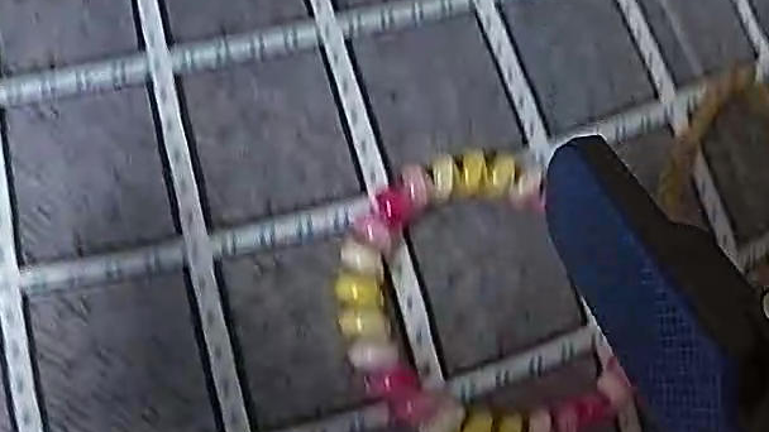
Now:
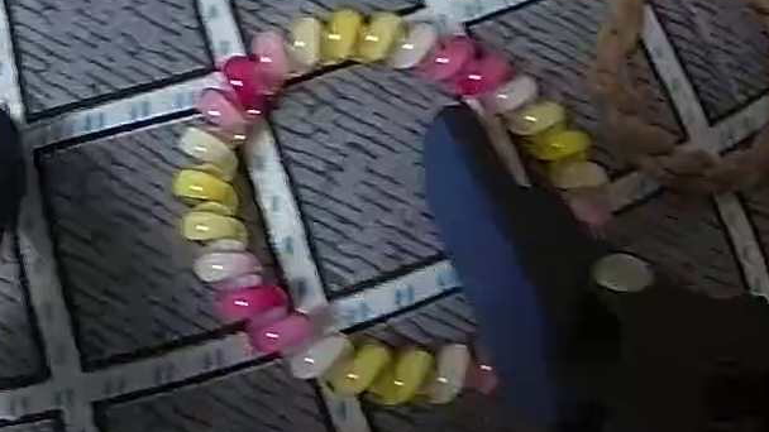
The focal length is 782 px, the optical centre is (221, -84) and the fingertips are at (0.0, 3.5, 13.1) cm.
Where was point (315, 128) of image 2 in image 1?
[441, 244]
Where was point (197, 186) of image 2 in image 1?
[353, 289]
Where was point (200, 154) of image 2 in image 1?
[354, 264]
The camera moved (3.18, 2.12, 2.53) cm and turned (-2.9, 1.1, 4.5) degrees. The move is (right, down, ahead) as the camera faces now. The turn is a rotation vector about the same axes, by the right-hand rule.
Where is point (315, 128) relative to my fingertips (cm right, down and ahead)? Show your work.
In image 1: (441, 244)
Lens distortion: too large to triangulate
Depth by eye ≈ 12.5 cm
Right of the camera = (x − centre x) × depth / focal length = (315 − 221) × 12.5 / 782 = 1.5 cm
Down from the camera = (y − centre y) × depth / focal length = (128 − (-84)) × 12.5 / 782 = 3.4 cm
From the fingertips = (right, down, depth) − fingertips = (1.5, 3.4, 12.5) − (0.0, 3.5, 13.1) = (1.5, -0.1, -0.6) cm
Between the fingers? yes
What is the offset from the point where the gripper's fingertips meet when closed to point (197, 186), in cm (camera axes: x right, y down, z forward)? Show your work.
In image 1: (353, 289)
Lens distortion: too large to triangulate
Depth by eye ≈ 11.5 cm
Right of the camera ≈ -0.4 cm
Down from the camera ≈ 4.2 cm
From the fingertips = (right, down, depth) − fingertips = (-0.4, 4.2, 11.5) − (0.0, 3.5, 13.1) = (-0.4, 0.7, -1.6) cm
Between the fingers? yes
